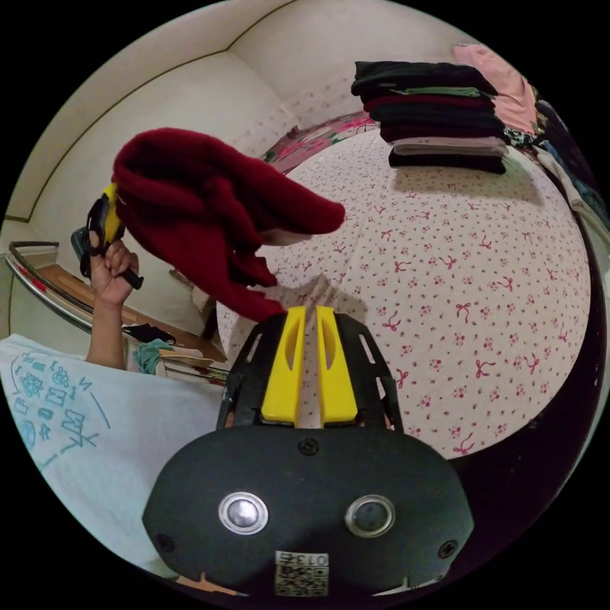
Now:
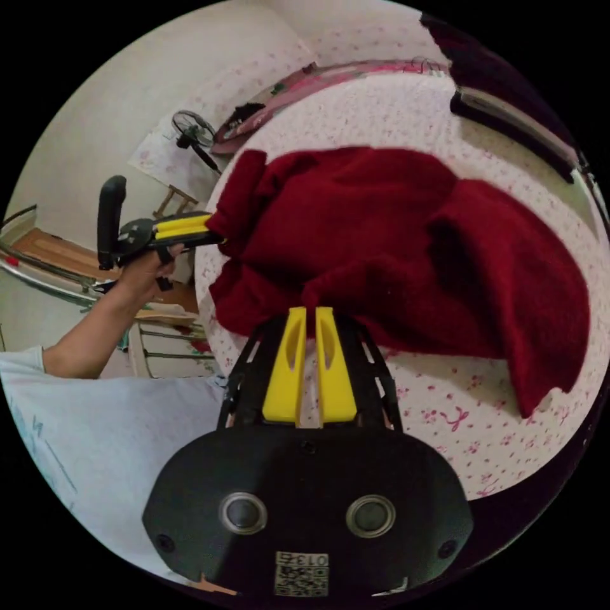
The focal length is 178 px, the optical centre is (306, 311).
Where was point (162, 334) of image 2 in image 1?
[184, 372]
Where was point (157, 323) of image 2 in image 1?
[179, 363]
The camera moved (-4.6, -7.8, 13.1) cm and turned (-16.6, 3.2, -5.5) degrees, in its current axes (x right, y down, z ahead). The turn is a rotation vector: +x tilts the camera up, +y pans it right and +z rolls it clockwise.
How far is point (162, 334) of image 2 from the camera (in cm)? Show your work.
In image 1: (184, 372)
Lens distortion: too large to triangulate
Estimated depth ~ 65.0 cm
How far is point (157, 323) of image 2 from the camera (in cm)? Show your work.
In image 1: (179, 363)
Lens distortion: too large to triangulate
Estimated depth ~ 65.8 cm
